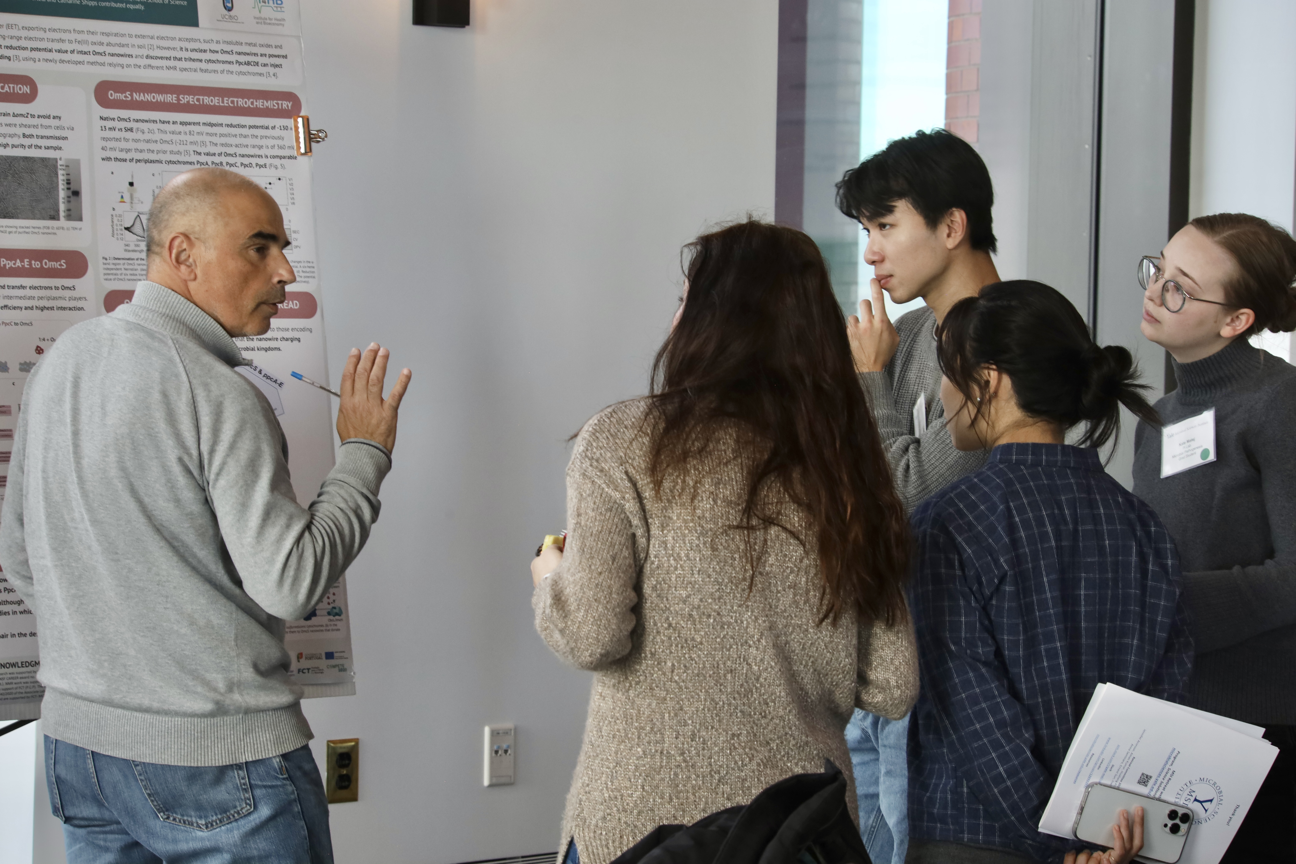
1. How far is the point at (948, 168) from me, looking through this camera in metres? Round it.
2.1
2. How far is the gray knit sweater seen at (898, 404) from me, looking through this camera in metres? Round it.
2.1
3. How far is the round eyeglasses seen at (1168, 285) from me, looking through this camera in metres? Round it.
2.0
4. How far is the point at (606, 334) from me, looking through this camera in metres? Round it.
2.7
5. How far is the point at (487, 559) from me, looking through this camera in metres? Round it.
2.7
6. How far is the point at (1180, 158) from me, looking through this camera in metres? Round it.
2.8
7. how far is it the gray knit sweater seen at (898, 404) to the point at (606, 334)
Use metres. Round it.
0.8
